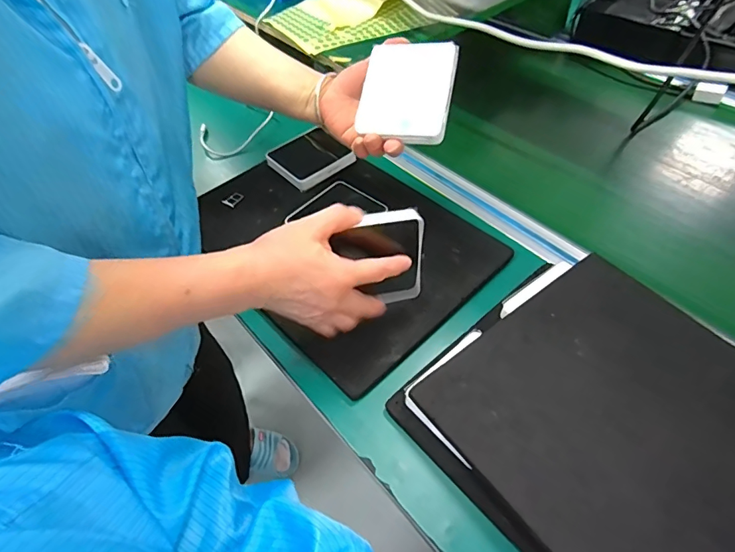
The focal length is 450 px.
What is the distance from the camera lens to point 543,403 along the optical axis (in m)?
0.36

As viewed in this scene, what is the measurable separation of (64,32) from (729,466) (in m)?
0.55

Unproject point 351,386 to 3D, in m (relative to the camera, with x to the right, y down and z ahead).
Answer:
(-0.014, 0.102, 0.413)

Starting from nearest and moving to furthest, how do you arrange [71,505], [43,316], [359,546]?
[71,505] → [43,316] → [359,546]

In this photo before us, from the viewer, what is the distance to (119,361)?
0.41m

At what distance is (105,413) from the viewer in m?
0.43

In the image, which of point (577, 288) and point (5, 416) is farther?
point (577, 288)

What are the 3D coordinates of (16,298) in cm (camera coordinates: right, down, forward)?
(-18.5, 1.2, 23.7)

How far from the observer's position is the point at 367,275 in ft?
1.19

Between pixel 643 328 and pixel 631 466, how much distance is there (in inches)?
4.84

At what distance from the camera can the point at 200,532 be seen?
0.944 ft

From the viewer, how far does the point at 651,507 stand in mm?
314

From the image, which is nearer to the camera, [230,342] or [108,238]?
[108,238]

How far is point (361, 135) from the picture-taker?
0.42 metres

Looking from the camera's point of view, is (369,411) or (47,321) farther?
(369,411)

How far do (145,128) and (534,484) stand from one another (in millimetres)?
414

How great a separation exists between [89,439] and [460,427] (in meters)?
0.26

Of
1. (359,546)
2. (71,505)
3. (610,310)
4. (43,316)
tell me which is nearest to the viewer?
(71,505)

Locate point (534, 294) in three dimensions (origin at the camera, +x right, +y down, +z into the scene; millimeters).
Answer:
(164, 18, 441)

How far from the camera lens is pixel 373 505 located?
2.738 ft

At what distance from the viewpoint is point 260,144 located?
2.242 ft

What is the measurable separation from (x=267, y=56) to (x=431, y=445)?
0.43m

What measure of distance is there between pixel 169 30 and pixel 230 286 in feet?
0.90
